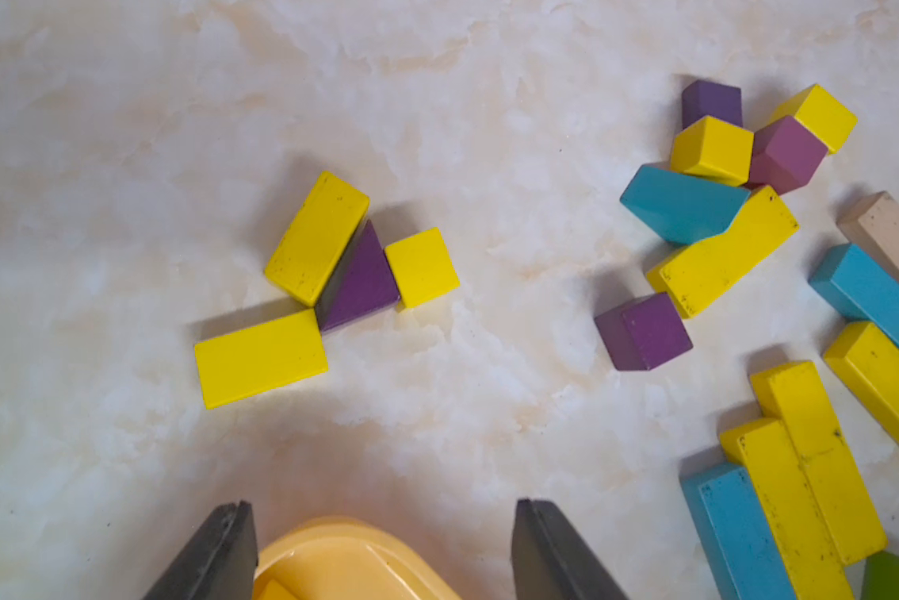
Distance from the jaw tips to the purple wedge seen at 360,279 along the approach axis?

Approx. 15.8 centimeters

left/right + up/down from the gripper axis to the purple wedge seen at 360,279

Left by 0.9 centimeters; down by 4.6 centimeters

